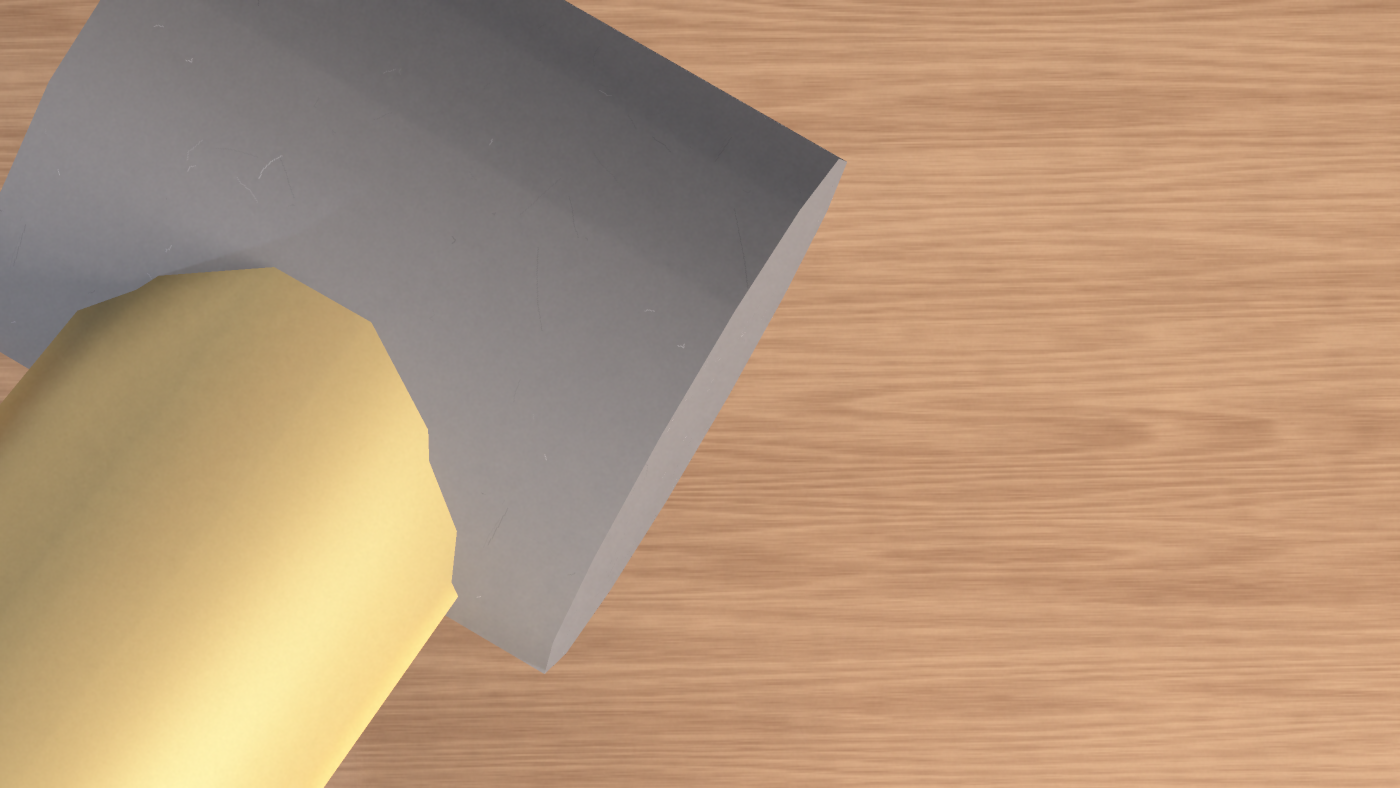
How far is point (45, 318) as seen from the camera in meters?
0.382

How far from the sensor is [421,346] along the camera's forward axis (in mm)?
364

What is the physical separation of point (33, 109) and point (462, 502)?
1.451 meters

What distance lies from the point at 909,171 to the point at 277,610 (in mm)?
1421

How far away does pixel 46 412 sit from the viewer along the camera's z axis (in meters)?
0.360

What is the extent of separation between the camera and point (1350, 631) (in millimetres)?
1713

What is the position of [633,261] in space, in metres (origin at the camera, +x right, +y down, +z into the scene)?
(-0.009, -0.017, 0.363)

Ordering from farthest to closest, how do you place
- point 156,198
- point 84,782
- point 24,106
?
point 24,106
point 156,198
point 84,782

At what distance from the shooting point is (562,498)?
0.365 metres

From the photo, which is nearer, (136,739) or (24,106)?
(136,739)

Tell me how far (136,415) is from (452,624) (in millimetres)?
1364

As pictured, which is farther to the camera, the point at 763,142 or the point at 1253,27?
the point at 1253,27

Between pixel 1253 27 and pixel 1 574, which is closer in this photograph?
pixel 1 574

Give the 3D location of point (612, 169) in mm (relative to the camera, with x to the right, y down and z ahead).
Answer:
(-12, -30, 369)

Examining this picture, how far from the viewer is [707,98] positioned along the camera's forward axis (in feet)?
1.269

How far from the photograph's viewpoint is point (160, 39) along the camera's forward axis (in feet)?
1.204

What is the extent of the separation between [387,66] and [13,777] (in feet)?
0.343

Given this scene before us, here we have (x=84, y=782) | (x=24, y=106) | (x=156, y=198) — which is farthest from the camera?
(x=24, y=106)

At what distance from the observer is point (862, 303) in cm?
174.0

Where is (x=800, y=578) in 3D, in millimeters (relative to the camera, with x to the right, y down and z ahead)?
(62, 114, 1715)

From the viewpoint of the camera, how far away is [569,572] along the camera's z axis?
0.370m

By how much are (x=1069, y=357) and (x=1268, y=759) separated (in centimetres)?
27.5

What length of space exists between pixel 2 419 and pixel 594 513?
7.9cm
